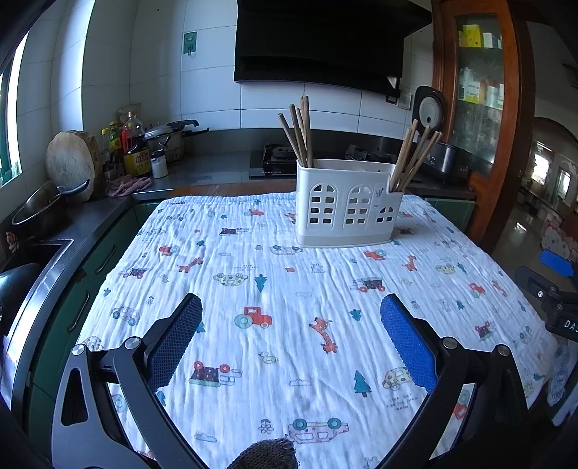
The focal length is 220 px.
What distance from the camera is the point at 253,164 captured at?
2.813 feet

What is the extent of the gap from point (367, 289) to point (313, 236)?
0.131 meters

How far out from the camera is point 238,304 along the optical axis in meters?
0.275

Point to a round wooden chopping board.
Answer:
[69, 163]

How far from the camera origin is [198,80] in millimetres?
873

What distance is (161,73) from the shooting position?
79.7 centimetres

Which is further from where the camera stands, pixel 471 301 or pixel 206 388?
pixel 471 301

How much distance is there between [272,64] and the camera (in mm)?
852

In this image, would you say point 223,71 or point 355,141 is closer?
point 223,71

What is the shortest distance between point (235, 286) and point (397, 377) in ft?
0.794

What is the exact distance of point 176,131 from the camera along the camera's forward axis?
2.770ft

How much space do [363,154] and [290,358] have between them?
94.2 cm

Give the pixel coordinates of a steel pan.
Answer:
(43,209)

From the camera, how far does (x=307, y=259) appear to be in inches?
14.29

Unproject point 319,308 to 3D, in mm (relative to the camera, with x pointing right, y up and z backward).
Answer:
(36, -97, -277)

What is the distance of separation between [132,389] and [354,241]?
1.278 feet

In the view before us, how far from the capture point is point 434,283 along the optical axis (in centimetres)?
30.9

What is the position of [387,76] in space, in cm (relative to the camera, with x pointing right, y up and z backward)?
(53.4, 88.0, -93.3)

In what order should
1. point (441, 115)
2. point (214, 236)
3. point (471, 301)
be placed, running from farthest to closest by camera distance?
point (441, 115) → point (214, 236) → point (471, 301)
